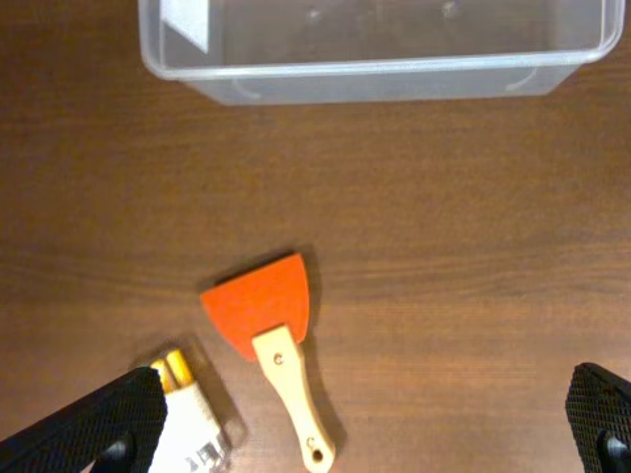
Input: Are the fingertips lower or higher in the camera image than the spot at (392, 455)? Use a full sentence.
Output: In the camera image, the fingertips appear higher than the spot at (392, 455).
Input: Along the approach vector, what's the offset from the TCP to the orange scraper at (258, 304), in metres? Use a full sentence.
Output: The orange scraper at (258, 304) lies ahead of the gripper tips, along the gripper axis, by 0.235 m.
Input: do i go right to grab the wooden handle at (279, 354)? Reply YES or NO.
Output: NO
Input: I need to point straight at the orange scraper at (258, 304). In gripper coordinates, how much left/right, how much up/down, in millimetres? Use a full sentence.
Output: Aligning the claw with the orange scraper at (258, 304) in the end effector's frame takes 96 mm left and 142 mm down.
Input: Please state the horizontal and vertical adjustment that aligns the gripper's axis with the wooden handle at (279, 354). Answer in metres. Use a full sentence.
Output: In the gripper's frame, pointing the fingers straight at the wooden handle at (279, 354) calls for a shift of 0.077 m left and 0.178 m down.
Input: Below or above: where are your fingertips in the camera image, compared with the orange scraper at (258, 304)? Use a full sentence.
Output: The fingertips appear below the orange scraper at (258, 304) in the camera image.
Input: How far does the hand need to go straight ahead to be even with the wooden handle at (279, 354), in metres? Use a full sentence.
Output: Along the gripper's pointing direction, the wooden handle at (279, 354) lies ahead of the fingertips by 0.213 m.
